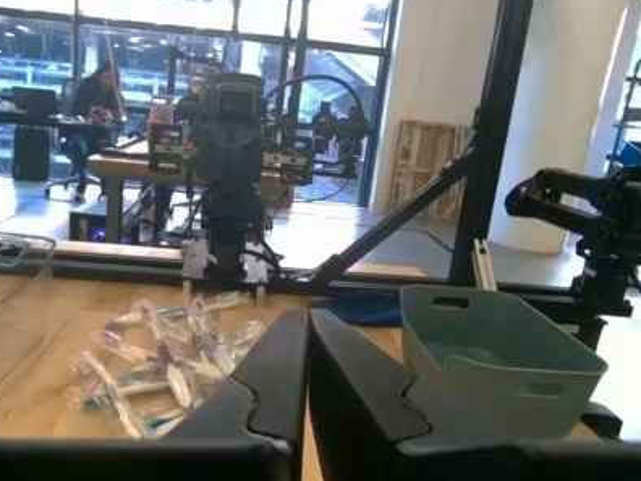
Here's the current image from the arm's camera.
Which is closer: the surface at (x=117, y=15), the surface at (x=167, y=290)?
The surface at (x=167, y=290).

Pick the farther one: the surface at (x=224, y=102) or the surface at (x=334, y=52).
The surface at (x=334, y=52).

which one closer to camera, the surface at (x=607, y=191) or the surface at (x=343, y=366)?
The surface at (x=343, y=366).

distance from the surface at (x=343, y=366) to the surface at (x=334, y=52)? Use centimetres.
489.8 centimetres.

Can you tell how far the surface at (x=638, y=365) is from the camera? Use centimetres.
285.2 centimetres.

Checking: how far is the surface at (x=224, y=102) from the surface at (x=607, y=191)? Use centimetres.
57.6 centimetres.

Kindly provide the distance between the surface at (x=638, y=365) and the surface at (x=117, y=15). Use centimetres.
441.1 centimetres.

